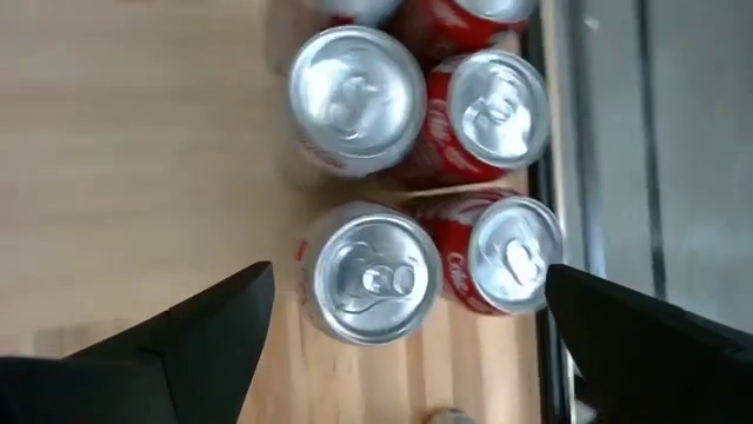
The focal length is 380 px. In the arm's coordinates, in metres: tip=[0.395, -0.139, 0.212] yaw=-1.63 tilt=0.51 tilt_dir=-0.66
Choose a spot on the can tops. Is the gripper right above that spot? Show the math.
Can tops: at (375, 273)
Where the gripper would land: (372, 262)
Error right in the image: about 0.001 m
Error up in the image: about -0.005 m
Image right, in the arm's axes = (cos(yaw), sin(yaw)) = (cos(-1.63), sin(-1.63)) = (-0.059, -0.998)
Image up, in the arm's axes = (-sin(yaw), cos(yaw)) = (0.998, -0.059)
Move = error right * image right + error up * image up = 0.001 * (-0.059, -0.998) + (-0.005) * (0.998, -0.059) = (-0.005, -0.001) m
Target = tip + move = (0.395, -0.139) + (-0.005, -0.001) = (0.390, -0.140) m
Distance to move = sqrt((-0.005)^2 + (-0.001)^2) = 0.005 m
Lined up (within 0.02 m)? 0.005 < 0.02, so yes
